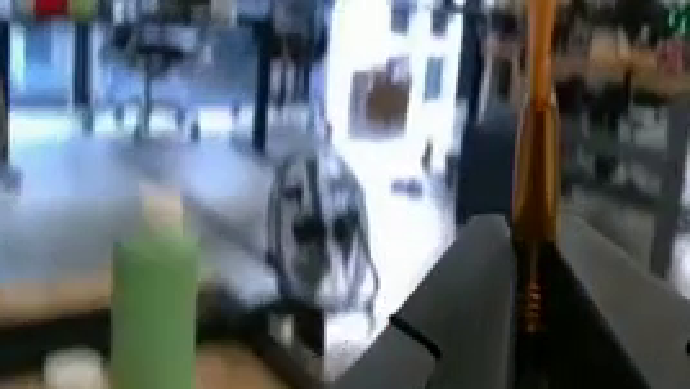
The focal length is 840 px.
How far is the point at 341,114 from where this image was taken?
5.109m

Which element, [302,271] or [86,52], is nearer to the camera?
[302,271]

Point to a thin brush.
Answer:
[539,47]

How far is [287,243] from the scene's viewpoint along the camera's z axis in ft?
8.516

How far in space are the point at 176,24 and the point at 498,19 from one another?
5.485 feet

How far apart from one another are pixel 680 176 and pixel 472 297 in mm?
3387

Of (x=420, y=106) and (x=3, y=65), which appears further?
(x=420, y=106)

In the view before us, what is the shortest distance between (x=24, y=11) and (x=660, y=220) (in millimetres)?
3000

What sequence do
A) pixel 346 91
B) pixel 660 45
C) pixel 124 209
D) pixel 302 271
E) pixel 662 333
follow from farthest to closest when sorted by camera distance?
pixel 346 91 > pixel 124 209 > pixel 660 45 > pixel 302 271 > pixel 662 333

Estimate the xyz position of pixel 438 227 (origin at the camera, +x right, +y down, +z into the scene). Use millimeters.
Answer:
(433, 146, 3787)

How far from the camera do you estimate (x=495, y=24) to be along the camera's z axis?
419.4 cm

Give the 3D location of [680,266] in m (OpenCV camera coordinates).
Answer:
(1.438, 0.312, 3.466)

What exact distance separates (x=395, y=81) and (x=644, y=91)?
2011 mm

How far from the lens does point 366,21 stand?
5.014 metres

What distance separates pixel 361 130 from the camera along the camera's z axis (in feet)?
16.925

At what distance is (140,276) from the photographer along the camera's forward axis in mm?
519

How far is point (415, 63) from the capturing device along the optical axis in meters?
5.104

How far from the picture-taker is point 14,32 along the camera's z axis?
457.7 cm
